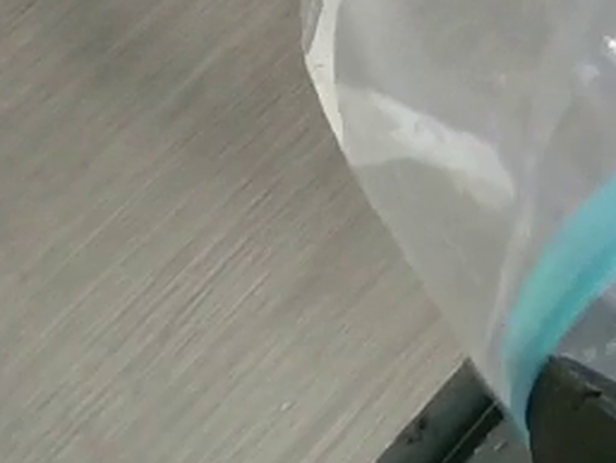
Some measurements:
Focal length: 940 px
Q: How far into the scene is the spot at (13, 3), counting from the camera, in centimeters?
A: Somewhere near 35.6 cm.
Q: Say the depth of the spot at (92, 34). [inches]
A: 14.6 in from the camera.
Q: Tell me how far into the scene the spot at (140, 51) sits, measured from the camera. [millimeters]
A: 382 mm from the camera.
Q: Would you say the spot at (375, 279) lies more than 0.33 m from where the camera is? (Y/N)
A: Y
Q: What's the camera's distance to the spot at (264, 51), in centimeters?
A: 40.9 cm or so.
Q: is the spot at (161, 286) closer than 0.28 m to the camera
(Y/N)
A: N
